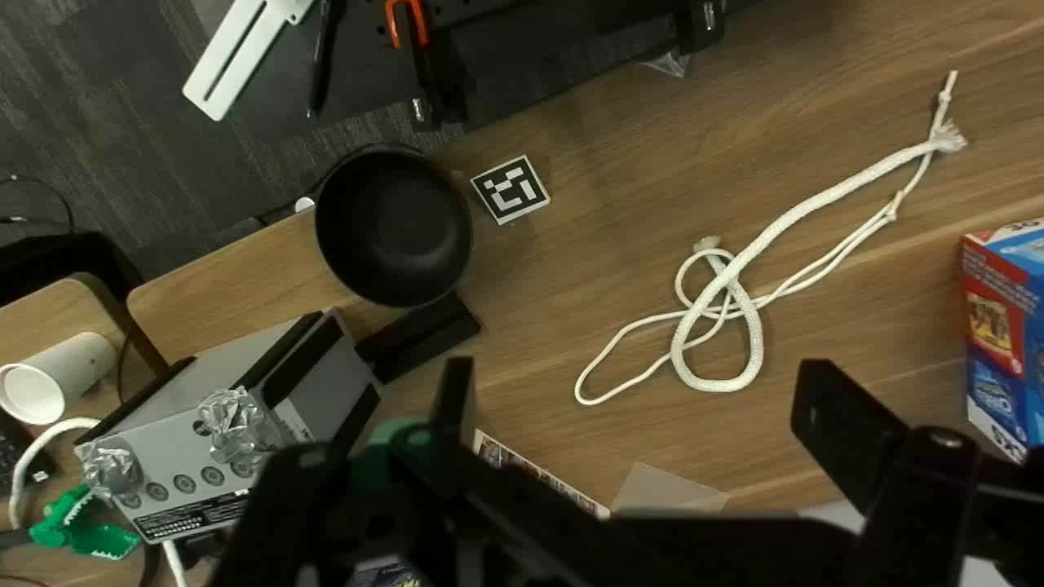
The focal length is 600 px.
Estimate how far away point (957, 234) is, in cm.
62.5
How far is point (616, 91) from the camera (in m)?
0.61
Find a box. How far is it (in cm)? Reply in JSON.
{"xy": [999, 326], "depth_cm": 60.0}
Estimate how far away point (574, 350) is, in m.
0.74
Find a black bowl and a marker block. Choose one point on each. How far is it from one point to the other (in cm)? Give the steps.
Black bowl: at (396, 228), depth ≈ 70.0 cm
Marker block: at (511, 189), depth ≈ 65.1 cm
Offset in the image plane ≈ 14.1 cm
Depth offset = 70.0 - 65.1 = 4.9 cm
Total distance = √(offset in the image plane² + depth offset²) = √(14.1² + 4.9²) = 14.9 cm
